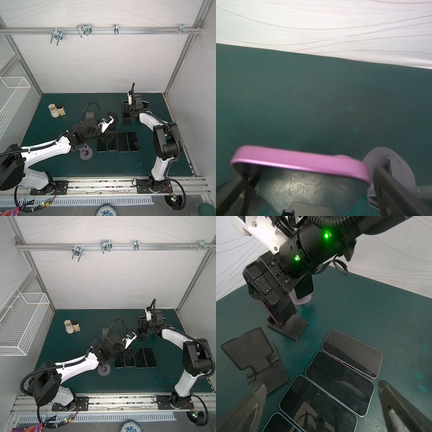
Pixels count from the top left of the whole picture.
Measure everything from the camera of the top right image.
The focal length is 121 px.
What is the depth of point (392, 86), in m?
0.283
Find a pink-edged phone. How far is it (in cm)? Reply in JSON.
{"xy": [299, 159], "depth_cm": 5.5}
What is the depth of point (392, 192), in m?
0.072
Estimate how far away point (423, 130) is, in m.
0.235
